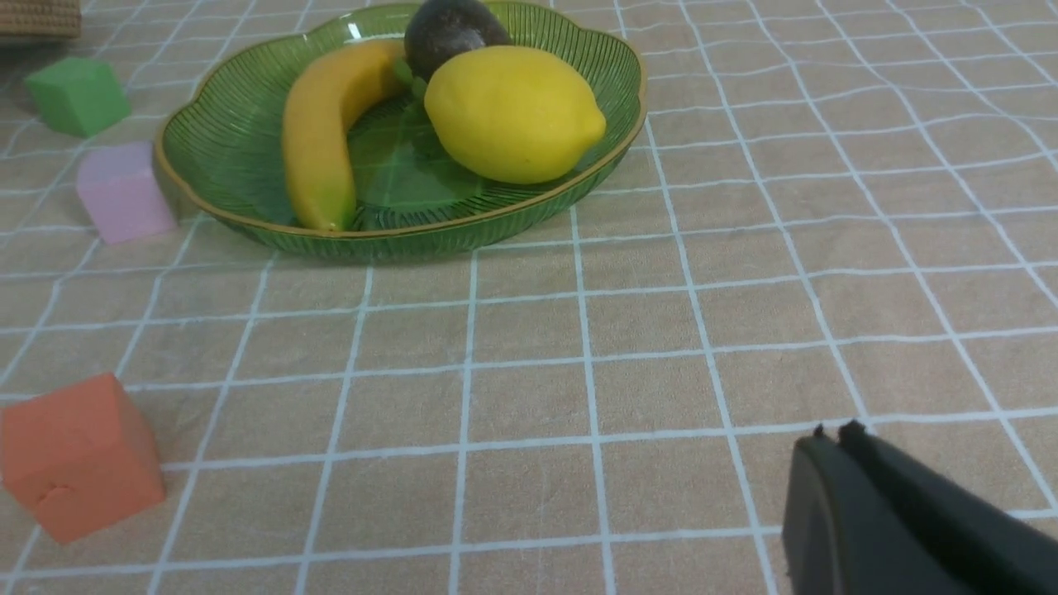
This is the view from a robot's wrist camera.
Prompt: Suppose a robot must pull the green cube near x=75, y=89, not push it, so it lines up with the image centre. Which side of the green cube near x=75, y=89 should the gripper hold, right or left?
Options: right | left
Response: right

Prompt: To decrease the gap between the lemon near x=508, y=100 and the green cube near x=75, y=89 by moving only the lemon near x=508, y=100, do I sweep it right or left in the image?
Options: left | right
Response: left

